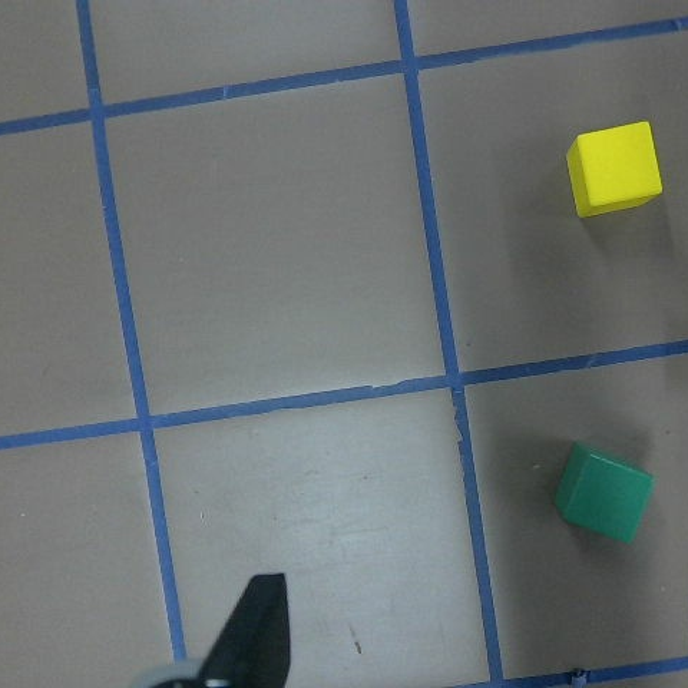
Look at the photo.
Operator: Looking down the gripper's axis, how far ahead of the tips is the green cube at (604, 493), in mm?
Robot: approximately 282 millimetres
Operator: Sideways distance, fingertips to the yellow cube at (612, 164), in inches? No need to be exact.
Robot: right: 4 inches
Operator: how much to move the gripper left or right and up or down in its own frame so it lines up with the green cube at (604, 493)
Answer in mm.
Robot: right: 100 millimetres and down: 74 millimetres
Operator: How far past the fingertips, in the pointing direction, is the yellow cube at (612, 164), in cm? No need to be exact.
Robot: approximately 30 centimetres
